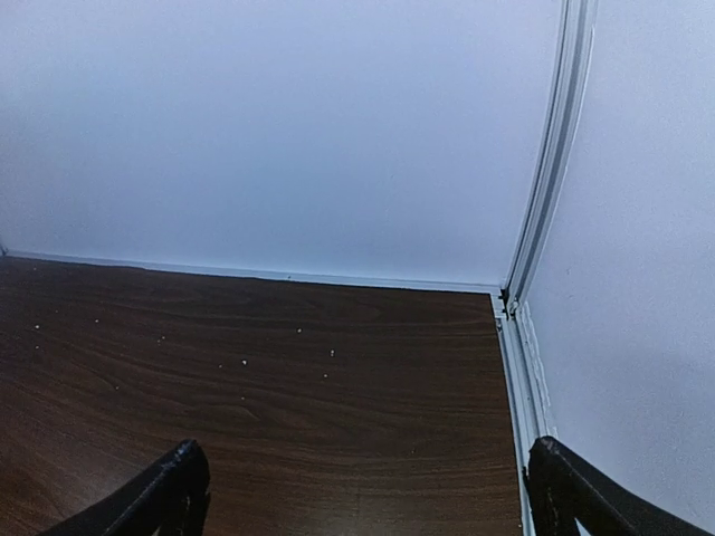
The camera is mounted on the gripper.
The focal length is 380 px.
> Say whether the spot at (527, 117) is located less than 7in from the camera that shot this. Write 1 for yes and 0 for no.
0
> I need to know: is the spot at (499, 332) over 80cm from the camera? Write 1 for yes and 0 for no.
0
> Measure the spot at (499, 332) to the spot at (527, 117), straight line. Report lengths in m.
About 0.290m apart.
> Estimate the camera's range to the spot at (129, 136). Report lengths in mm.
Approximately 480mm.
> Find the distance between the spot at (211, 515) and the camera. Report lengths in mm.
Somewhere near 299mm.
